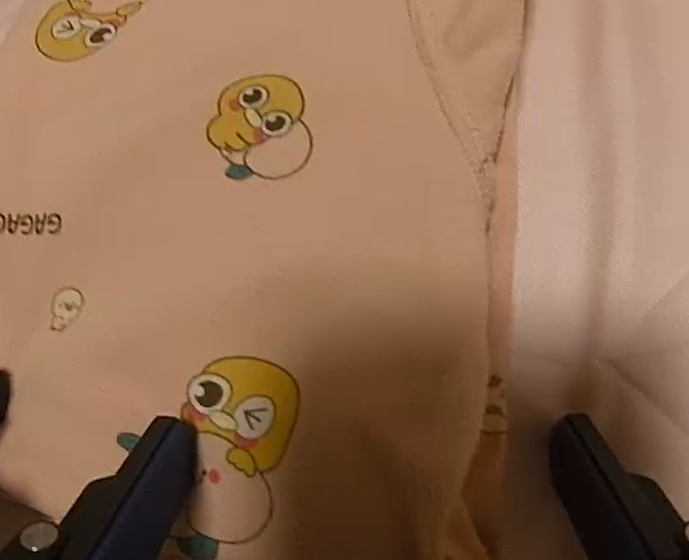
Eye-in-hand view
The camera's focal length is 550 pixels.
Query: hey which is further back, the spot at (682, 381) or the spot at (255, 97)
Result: spot at (255, 97)
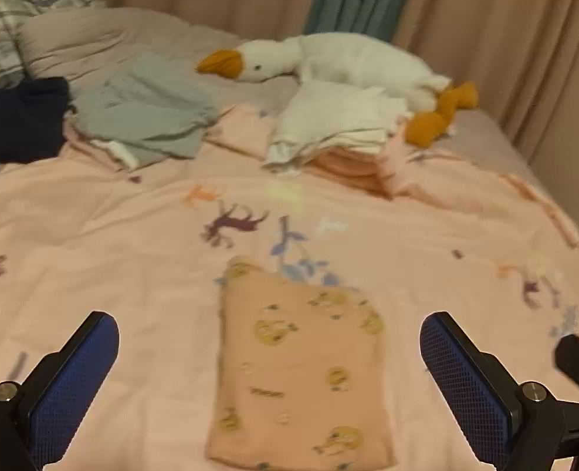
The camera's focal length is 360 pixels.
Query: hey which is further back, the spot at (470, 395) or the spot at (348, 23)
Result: spot at (348, 23)
